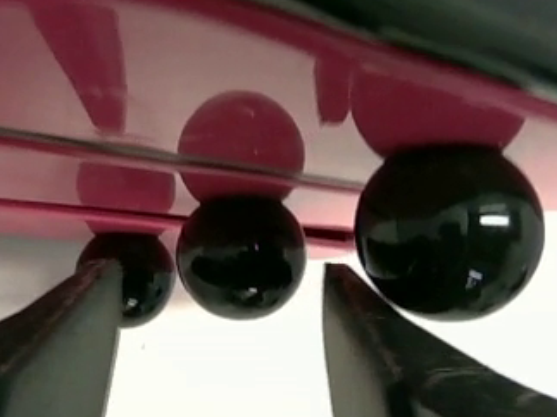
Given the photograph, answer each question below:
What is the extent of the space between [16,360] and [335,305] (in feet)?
0.19

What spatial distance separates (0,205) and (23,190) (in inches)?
0.66

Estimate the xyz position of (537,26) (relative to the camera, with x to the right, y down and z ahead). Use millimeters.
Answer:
(29, -21, 78)

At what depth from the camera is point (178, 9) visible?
6.2 centimetres

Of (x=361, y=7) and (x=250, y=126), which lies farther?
(x=250, y=126)

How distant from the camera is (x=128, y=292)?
189 mm

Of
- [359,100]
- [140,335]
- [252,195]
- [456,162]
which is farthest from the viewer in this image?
[140,335]

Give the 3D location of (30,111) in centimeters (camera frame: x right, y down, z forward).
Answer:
(-3.4, -1.3, 9.2)

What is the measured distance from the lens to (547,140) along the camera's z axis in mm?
105

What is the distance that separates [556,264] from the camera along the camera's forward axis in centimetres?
42.9

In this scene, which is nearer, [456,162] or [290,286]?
[456,162]

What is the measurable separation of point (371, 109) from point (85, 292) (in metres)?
0.06

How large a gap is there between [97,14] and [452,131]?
2.26 inches

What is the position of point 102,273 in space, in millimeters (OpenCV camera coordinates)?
(-35, 13, 134)

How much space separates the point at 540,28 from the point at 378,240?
46mm

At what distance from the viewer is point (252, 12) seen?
0.209ft

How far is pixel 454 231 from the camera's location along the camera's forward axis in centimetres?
10.6

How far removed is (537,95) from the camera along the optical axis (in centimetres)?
8.5

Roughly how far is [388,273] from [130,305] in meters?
0.10

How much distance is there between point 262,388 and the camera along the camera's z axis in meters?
0.28

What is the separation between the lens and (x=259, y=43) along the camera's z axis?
7.0cm

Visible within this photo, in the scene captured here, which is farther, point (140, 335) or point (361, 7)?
point (140, 335)

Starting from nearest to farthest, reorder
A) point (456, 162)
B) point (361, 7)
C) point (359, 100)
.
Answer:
point (361, 7), point (359, 100), point (456, 162)
